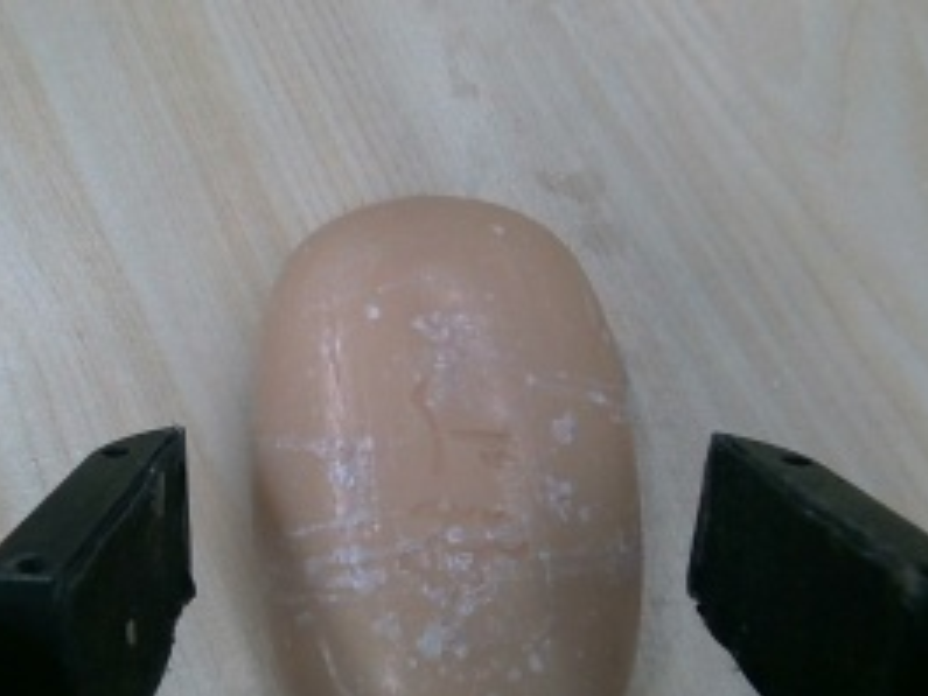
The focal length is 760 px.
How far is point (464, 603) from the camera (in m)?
0.106
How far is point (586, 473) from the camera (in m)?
0.110
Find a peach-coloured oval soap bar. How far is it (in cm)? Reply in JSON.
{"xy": [446, 508], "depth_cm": 10.7}
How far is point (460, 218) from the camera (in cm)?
12.0
